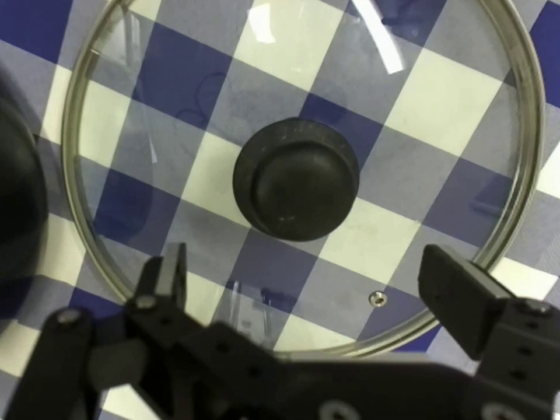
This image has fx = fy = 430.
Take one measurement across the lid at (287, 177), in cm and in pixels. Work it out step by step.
Real span: about 25.2 cm
Opposite edges: (66, 177), (534, 177)
Span in pixels = 534 - 66 = 468 px
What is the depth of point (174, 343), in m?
0.095
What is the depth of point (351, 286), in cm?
25.1
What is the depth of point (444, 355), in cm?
26.1
